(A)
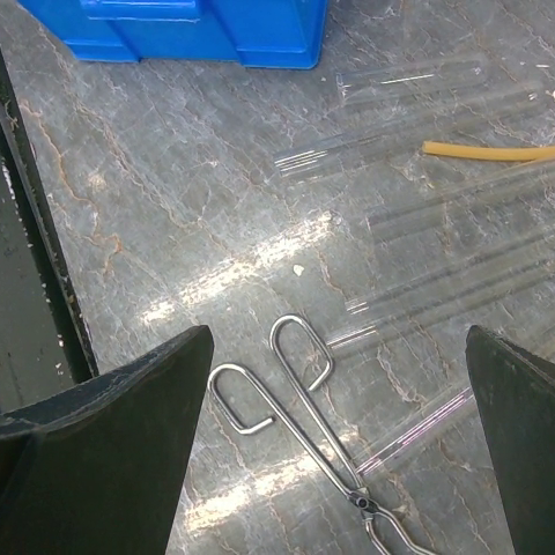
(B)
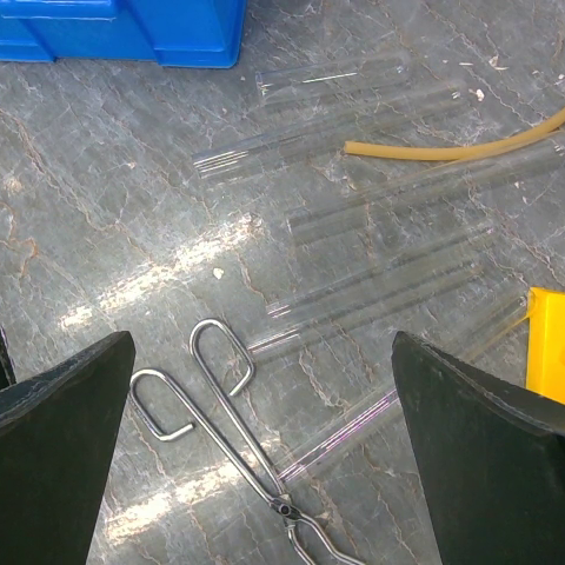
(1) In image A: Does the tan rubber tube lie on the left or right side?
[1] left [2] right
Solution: 2
